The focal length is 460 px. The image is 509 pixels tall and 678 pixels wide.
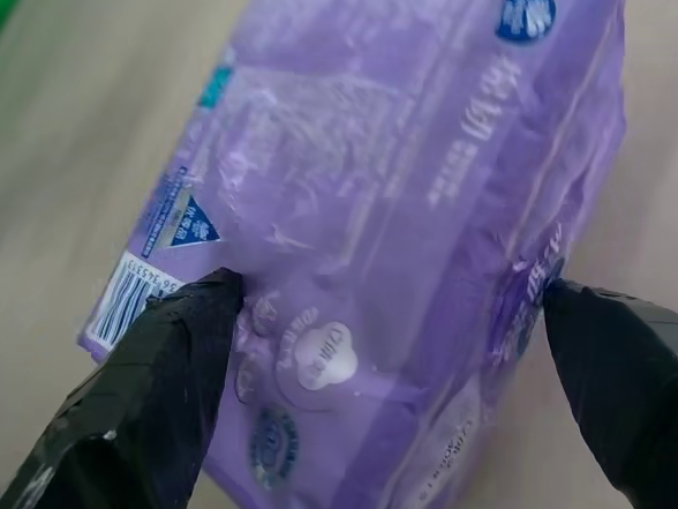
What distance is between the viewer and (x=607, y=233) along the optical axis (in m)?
0.117

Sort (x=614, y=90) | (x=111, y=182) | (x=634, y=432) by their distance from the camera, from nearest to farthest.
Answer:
1. (x=634, y=432)
2. (x=614, y=90)
3. (x=111, y=182)

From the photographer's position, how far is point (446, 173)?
0.078m

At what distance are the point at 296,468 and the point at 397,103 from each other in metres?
0.071

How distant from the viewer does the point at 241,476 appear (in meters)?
0.091

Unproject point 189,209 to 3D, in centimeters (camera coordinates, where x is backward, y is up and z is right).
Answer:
(-11.6, 1.1, -3.8)

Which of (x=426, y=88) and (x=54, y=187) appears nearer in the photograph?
(x=426, y=88)

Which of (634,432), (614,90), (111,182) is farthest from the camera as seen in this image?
(111,182)

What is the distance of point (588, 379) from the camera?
0.080 meters

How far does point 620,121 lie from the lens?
0.102m

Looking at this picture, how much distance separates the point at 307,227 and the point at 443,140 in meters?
0.031

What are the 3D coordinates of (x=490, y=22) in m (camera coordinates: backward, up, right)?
(-0.081, 0.041, 0.027)

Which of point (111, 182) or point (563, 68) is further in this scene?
point (111, 182)

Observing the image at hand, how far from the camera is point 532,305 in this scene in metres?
0.095

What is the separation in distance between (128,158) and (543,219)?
0.229 meters

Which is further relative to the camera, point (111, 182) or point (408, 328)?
point (111, 182)

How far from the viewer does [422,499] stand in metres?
0.092

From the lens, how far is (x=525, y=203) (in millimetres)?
75

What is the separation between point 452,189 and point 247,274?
0.158 feet

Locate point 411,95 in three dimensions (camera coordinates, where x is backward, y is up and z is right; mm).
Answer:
(-86, 30, 14)

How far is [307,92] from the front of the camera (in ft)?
0.342
